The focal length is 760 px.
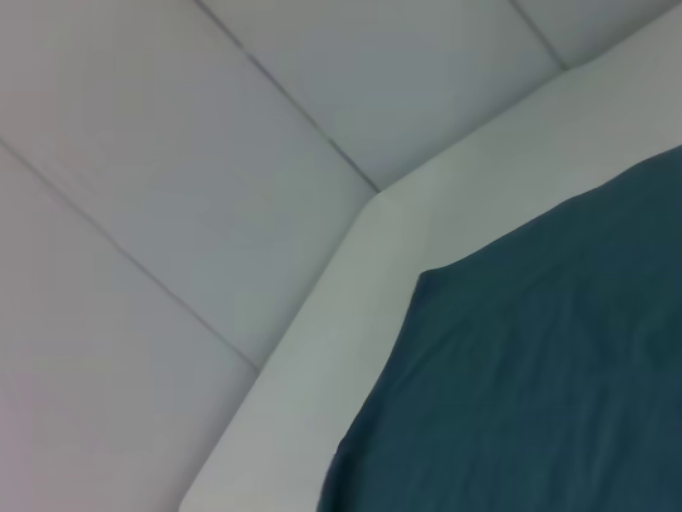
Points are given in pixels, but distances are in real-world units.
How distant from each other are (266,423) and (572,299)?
0.422 metres

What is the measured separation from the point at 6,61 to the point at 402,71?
1.628 ft

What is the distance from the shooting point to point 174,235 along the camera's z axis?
3.288 feet

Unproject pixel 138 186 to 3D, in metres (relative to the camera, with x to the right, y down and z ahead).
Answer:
(-0.258, -0.089, 0.988)

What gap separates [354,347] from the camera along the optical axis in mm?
814

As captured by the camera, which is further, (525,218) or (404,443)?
(525,218)

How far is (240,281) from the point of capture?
3.427ft

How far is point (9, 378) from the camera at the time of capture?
0.830m

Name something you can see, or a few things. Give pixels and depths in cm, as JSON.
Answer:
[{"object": "shirt", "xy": [583, 386], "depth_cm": 46.6}, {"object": "pale wall", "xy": [143, 159], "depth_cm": 100.3}]

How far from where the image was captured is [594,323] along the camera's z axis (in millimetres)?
506

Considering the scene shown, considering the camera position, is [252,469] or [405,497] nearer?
[405,497]

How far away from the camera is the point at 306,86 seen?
45.63 inches

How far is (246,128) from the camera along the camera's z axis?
44.24 inches

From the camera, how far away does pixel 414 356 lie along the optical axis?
26.53 inches

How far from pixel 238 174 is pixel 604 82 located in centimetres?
51.0

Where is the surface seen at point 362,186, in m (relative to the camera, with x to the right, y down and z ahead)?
(0.035, -0.113, 1.236)

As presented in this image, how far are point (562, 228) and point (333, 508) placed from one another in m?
0.294
